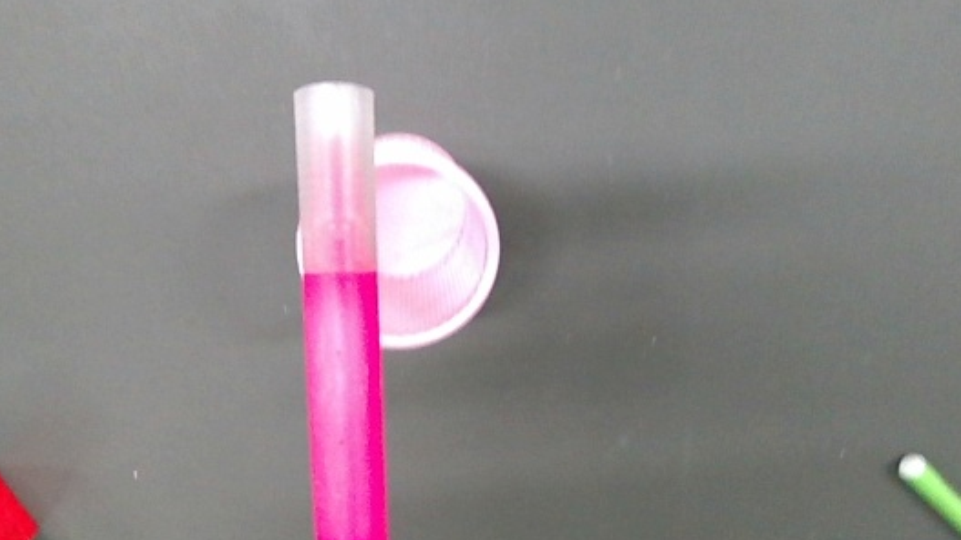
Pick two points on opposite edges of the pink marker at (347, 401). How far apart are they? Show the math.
Real size ≈ 1.5 cm
Edges: (309, 403), (382, 400)
Apparent size = √((382 - 309)² + (403 - 400)²) = 73 px
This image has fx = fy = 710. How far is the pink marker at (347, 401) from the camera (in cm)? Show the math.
Distance = focal length × real size / apparent size = 710 × 1.5 / 73 = 14.6 cm
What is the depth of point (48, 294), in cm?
42.3
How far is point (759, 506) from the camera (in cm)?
48.3
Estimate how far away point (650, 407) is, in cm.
45.4
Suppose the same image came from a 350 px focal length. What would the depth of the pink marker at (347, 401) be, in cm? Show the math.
Distance = focal length × real size / apparent size = 350 × 1.5 / 73 = 7.2 cm
